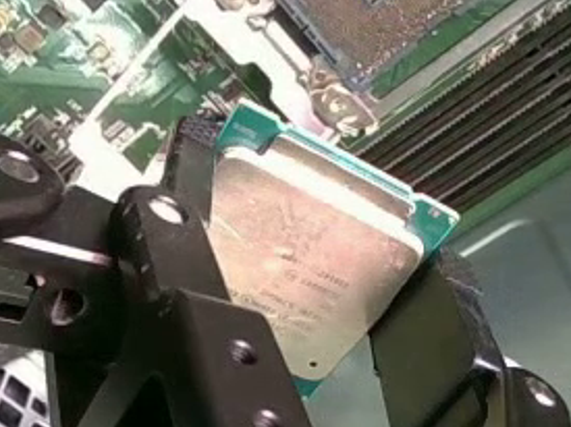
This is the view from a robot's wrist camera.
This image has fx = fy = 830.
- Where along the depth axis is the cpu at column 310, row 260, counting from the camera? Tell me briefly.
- Somewhere near 5.8 inches.
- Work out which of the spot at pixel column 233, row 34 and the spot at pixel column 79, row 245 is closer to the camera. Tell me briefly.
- The spot at pixel column 79, row 245 is closer to the camera.
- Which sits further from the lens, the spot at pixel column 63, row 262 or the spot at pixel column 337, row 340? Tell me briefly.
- I think the spot at pixel column 337, row 340.
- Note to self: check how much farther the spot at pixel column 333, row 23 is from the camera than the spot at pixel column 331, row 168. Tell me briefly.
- The spot at pixel column 333, row 23 is farther by 3.6 inches.
